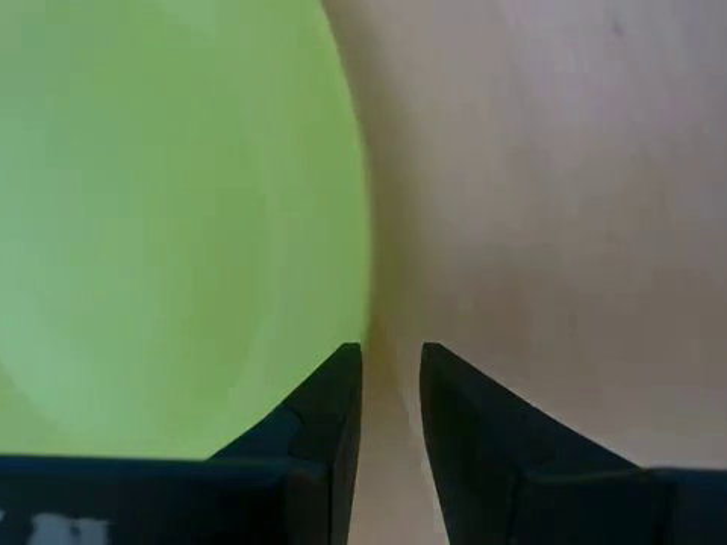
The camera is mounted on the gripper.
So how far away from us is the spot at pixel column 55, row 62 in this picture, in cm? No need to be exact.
16 cm
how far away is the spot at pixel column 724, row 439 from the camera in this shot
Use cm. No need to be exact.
9 cm
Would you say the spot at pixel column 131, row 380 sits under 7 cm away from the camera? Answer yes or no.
No
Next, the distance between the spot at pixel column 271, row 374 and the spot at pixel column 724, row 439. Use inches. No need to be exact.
4 in
